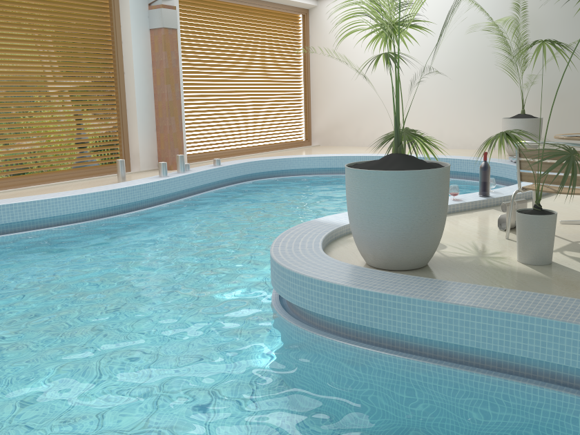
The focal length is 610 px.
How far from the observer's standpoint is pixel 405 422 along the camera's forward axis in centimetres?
256

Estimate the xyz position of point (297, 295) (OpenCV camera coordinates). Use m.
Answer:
(0.04, 0.46, 3.60)

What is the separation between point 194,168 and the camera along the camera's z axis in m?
9.12

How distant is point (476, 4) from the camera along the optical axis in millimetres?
10808

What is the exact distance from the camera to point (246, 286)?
4461 mm

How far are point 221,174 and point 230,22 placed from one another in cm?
392

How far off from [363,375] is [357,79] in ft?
35.4

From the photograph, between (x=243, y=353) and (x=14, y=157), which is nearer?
(x=243, y=353)

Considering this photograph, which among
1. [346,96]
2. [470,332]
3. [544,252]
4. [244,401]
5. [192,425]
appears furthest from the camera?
[346,96]

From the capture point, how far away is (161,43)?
9345mm

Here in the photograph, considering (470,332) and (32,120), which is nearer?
(470,332)

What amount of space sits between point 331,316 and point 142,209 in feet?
15.8

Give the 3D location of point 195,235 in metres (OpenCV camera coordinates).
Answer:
(-0.96, 0.18, 6.19)

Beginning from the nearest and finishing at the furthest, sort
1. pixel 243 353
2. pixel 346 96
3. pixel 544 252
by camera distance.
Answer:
pixel 243 353 < pixel 544 252 < pixel 346 96

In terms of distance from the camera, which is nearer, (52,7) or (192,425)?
(192,425)

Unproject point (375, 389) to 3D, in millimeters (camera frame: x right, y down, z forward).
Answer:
(393, 794, 2847)

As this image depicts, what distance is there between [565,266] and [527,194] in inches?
100

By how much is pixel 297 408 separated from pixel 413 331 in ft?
2.53

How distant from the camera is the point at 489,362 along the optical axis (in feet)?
9.96

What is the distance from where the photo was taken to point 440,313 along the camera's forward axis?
3021 mm

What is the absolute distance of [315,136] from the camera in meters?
13.9

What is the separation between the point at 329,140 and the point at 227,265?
9039 mm

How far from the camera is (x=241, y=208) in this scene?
760cm
